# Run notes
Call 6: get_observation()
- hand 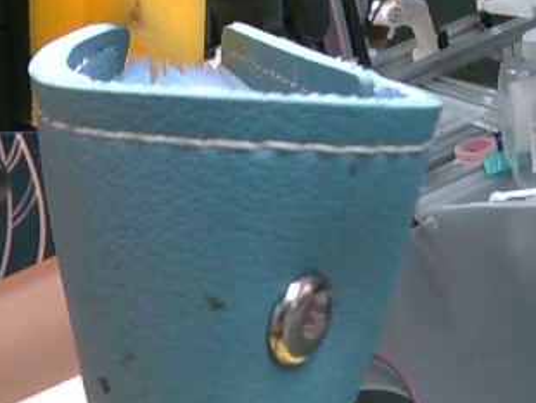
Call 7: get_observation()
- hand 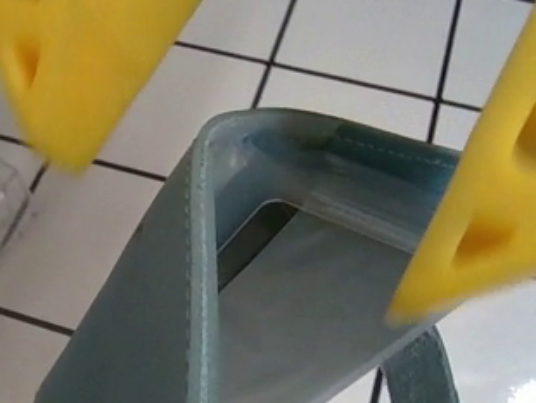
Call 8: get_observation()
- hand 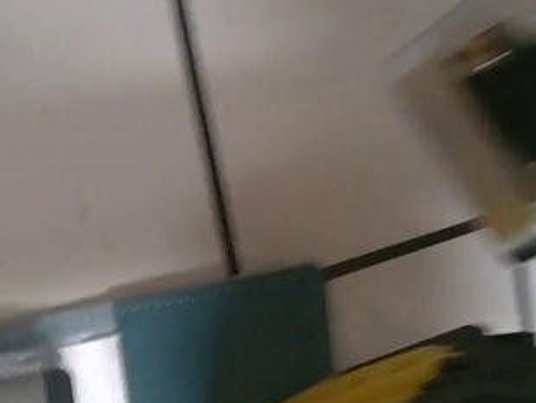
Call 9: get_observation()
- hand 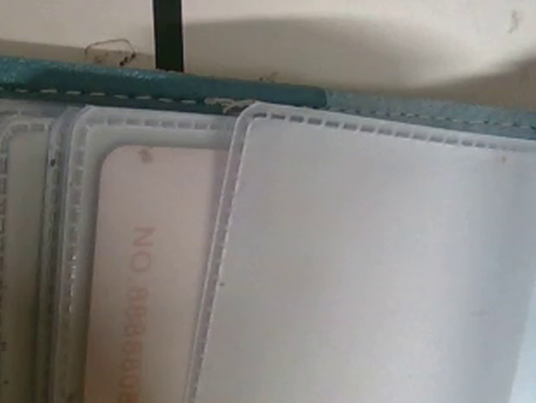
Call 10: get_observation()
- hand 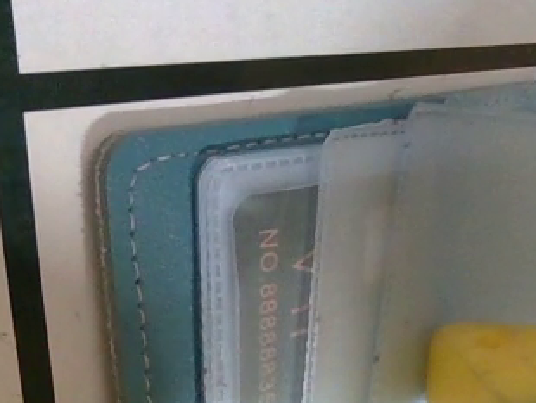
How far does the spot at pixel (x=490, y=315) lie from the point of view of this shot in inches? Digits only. 4.4
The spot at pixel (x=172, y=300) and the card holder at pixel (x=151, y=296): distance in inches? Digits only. 0.1
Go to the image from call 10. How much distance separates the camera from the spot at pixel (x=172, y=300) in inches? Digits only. 3.3
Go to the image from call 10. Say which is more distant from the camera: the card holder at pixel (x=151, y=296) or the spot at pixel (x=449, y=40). spot at pixel (x=449, y=40)
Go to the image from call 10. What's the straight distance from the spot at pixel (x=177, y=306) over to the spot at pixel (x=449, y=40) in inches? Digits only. 2.4
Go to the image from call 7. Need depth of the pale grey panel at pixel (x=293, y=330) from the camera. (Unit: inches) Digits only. 5.9
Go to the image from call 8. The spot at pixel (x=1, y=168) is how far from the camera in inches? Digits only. 5.8
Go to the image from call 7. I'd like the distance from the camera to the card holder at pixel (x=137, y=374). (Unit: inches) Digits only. 4.4
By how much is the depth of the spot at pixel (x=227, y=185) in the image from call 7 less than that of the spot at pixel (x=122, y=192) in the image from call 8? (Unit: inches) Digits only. 1.5
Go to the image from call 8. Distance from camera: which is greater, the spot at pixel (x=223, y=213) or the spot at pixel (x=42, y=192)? spot at pixel (x=223, y=213)
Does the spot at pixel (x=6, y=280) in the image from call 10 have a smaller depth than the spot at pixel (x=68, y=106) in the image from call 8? yes
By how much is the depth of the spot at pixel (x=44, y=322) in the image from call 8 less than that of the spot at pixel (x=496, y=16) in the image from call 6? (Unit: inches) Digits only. 47.8
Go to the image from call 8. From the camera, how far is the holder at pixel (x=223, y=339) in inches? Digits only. 6.8
